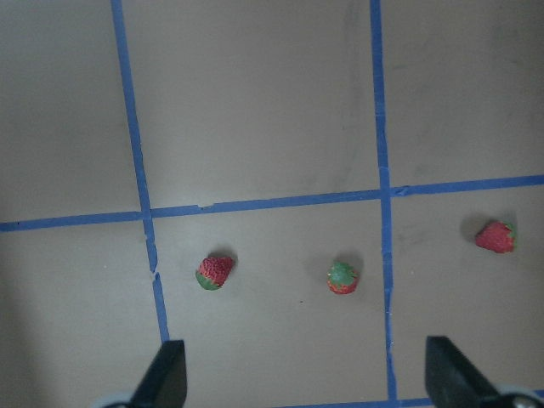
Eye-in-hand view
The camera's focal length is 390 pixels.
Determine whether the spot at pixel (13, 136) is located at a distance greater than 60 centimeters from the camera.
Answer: no
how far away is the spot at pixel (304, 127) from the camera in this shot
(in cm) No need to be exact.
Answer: 39 centimeters
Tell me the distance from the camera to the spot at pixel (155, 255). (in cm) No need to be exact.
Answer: 41 centimeters
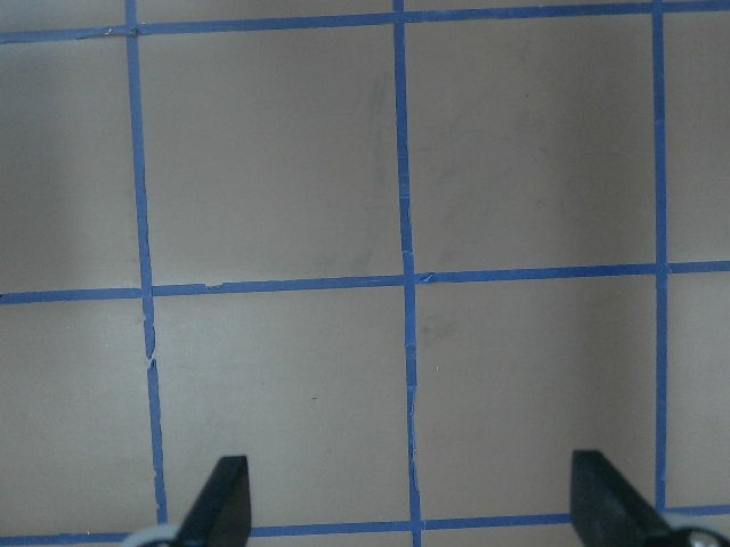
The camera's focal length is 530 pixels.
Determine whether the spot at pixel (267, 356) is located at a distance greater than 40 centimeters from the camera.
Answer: yes
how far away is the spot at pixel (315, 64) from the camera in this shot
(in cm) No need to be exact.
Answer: 48 centimeters
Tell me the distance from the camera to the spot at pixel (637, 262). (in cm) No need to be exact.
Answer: 49 centimeters
